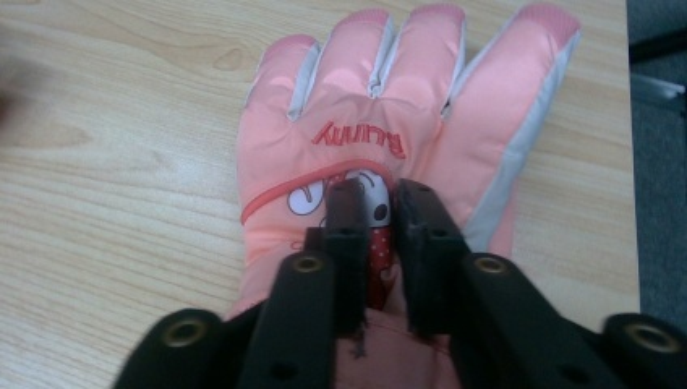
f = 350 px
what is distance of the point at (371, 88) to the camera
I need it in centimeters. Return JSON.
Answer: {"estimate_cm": 11.9}
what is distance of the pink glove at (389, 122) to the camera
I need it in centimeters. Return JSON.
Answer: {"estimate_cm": 10.9}
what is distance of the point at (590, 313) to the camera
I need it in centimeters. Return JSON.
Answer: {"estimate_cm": 12.6}
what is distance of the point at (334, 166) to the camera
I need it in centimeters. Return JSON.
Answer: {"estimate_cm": 10.3}
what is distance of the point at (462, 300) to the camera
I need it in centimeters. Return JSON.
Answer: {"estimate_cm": 6.9}
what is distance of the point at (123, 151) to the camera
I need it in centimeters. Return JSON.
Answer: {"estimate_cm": 14.4}
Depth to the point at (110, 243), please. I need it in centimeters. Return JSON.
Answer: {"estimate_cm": 12.9}
